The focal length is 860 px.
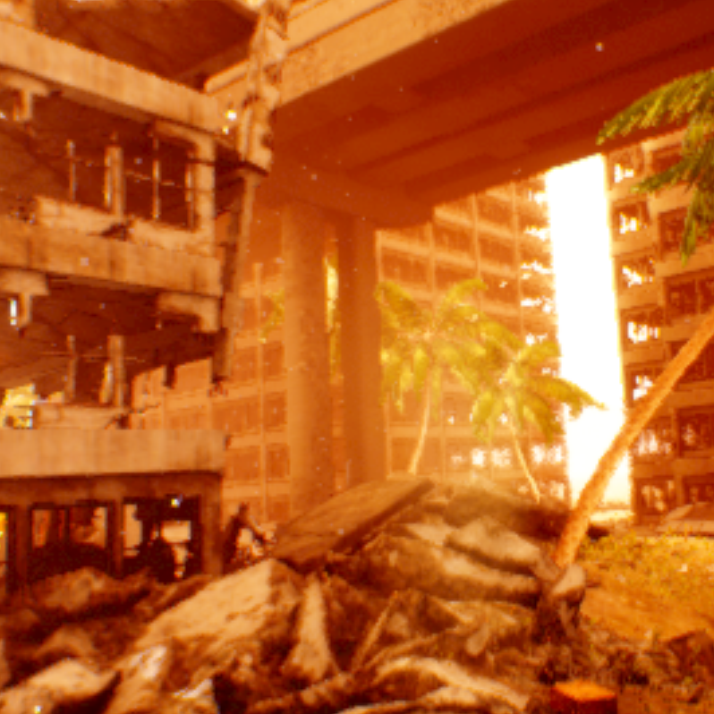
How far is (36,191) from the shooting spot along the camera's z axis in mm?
19343

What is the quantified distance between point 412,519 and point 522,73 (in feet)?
49.1

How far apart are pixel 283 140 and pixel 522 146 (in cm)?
918

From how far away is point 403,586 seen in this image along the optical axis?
1085 centimetres

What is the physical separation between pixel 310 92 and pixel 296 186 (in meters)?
6.09

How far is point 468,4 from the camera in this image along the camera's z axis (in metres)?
24.0

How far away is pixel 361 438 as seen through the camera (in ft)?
116

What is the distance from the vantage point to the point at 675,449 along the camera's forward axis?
36.3 metres

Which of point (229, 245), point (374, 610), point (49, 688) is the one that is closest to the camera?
point (49, 688)

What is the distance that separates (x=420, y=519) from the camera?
20783mm

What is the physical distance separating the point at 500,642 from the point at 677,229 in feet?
105

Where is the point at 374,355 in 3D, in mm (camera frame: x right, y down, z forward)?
(970, -44, 36470)

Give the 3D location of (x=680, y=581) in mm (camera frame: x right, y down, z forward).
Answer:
(7360, 5112, 18436)

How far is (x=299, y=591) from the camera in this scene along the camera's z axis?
1094 cm

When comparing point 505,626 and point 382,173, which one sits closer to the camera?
point 505,626

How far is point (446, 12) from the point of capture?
24574 mm

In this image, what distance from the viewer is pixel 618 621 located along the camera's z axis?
14751mm

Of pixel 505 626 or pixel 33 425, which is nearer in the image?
pixel 505 626

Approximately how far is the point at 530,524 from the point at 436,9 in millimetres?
15170

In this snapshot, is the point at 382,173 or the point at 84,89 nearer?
the point at 84,89

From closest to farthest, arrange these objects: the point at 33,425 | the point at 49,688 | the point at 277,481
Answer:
1. the point at 49,688
2. the point at 33,425
3. the point at 277,481

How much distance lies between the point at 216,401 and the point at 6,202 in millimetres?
36958

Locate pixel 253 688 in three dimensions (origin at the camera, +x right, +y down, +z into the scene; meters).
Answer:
(-0.79, 2.73, 7.36)
